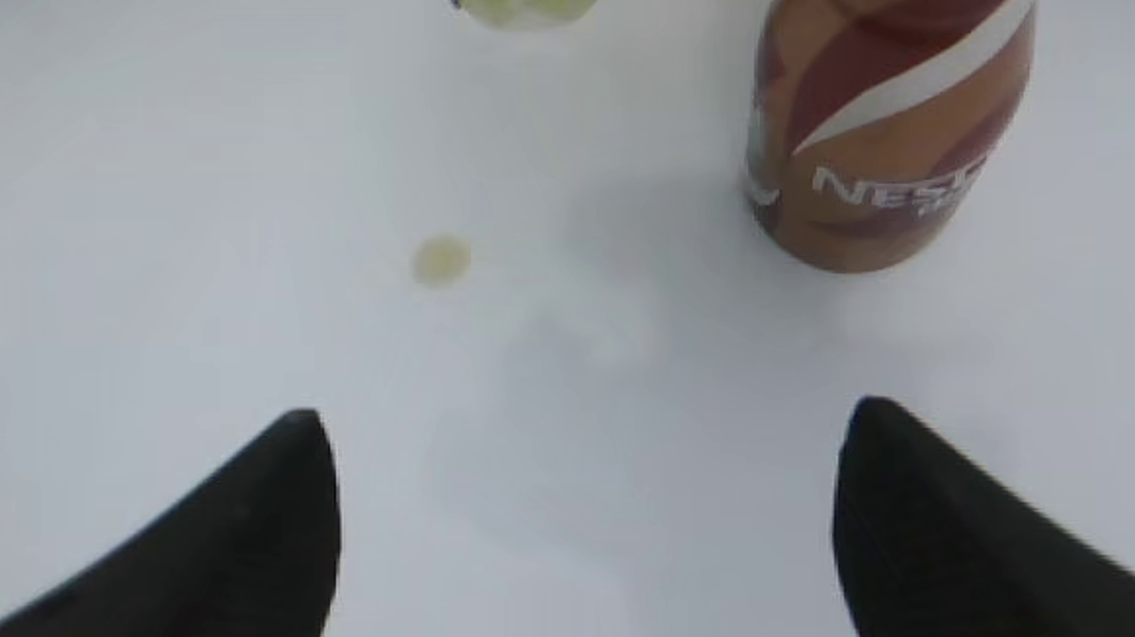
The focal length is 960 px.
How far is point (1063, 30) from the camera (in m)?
0.274
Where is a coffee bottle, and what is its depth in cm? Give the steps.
Position in the image: (907, 63)
Edges: (771, 8), (1028, 77)
Size in the image = √((1028 - 771)² + (77 - 8)²) = 266 px
True size ≈ 5.1 cm
Depth = focal length · true size / size in the image = 960 · 5.1 / 266 = 18.4 cm
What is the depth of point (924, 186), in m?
0.205
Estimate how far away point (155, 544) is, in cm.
8.4
